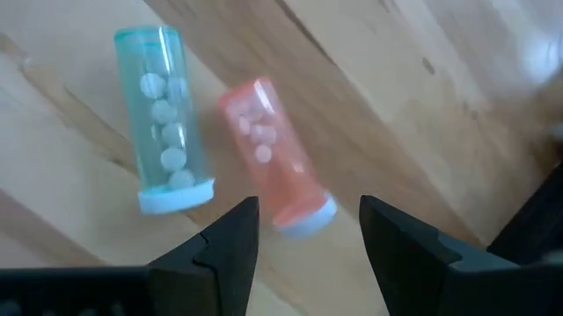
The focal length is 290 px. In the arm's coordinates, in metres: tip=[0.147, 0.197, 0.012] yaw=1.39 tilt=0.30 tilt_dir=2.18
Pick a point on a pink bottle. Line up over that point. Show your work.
Pink bottle: pixel (296, 198)
Spot straight below the gripper: (302, 194)
Offset right in the picture ≈ -0.004 m
Offset up in the picture ≈ -0.003 m
Picture right, in the arm's axes = (cos(yaw), sin(yaw)) = (cos(1.39), sin(1.39)) = (0.180, 0.984)
Picture up, in the arm's axes = (-sin(yaw), cos(yaw)) = (-0.984, 0.180)
Move = offset right × picture right + offset up × picture up = -0.004 × (0.180, 0.984) + (-0.003) × (-0.984, 0.180) = (0.002, -0.004) m
Goal = tip + move = (0.147, 0.197) + (0.002, -0.004) = (0.149, 0.193) m
Length of the move = √(0.002² + (-0.004)²) = 0.004 m
Lined up before moving (within 0.02 m)? 0.004 < 0.02, so yes
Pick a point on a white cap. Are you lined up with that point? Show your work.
White cap: pixel (161, 201)
Spot straight below the gripper: (302, 194)
Offset right in the picture ≈ -0.056 m
Offset up in the picture ≈ 0.004 m
Picture right, in the arm's axes = (cos(yaw), sin(yaw)) = (cos(1.39), sin(1.39)) = (0.180, 0.984)
Picture up, in the arm's axes = (-sin(yaw), cos(yaw)) = (-0.984, 0.180)
Move = offset right × picture right + offset up × picture up = -0.056 × (0.180, 0.984) + 0.004 × (-0.984, 0.180) = (-0.014, -0.054) m
Goal = tip + move = (0.147, 0.197) + (-0.014, -0.054) = (0.133, 0.143) m
Length of the move = √((-0.014)² + (-0.054)²) = 0.056 m
Lined up (within 0.02 m)? 0.056 ≥ 0.02, so no
